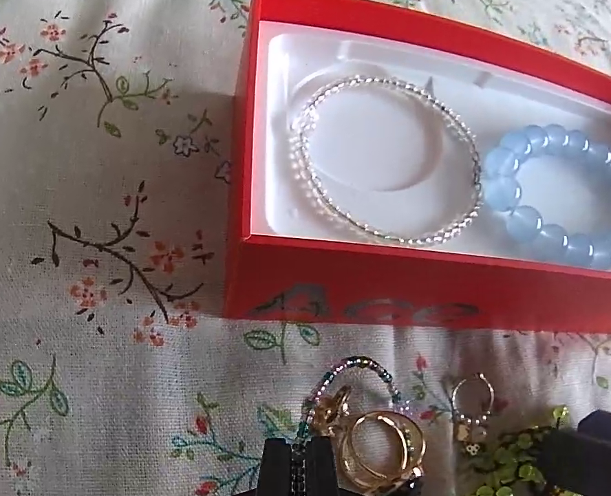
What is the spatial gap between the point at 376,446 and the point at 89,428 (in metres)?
0.09

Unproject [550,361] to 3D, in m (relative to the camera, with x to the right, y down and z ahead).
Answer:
(0.094, 0.041, 0.175)

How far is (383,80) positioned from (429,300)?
0.08 m

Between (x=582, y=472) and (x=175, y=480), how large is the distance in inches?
4.87

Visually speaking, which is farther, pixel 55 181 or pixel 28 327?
pixel 55 181

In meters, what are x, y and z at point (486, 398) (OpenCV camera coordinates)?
(0.066, 0.053, 0.169)

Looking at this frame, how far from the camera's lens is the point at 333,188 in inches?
5.71

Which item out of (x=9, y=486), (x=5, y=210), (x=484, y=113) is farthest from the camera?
(x=484, y=113)

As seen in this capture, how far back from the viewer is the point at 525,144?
16.2 cm

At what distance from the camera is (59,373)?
0.434 ft

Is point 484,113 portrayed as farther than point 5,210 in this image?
Yes

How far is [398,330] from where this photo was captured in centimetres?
17.2

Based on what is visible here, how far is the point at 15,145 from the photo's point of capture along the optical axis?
0.16 metres

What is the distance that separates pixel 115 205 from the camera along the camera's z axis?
159 mm

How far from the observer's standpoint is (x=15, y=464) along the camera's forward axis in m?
0.12

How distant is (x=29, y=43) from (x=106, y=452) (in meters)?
0.16

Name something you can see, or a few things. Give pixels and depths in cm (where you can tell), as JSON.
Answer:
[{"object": "small earring", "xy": [472, 400], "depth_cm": 16.8}, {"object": "red box", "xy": [441, 300], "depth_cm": 14.6}, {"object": "blue bead bracelet", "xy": [565, 195]}, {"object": "thin dark bead strand", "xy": [359, 374]}, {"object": "clear bead bracelet", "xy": [386, 162]}]

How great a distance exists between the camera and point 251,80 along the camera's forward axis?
12.8 cm
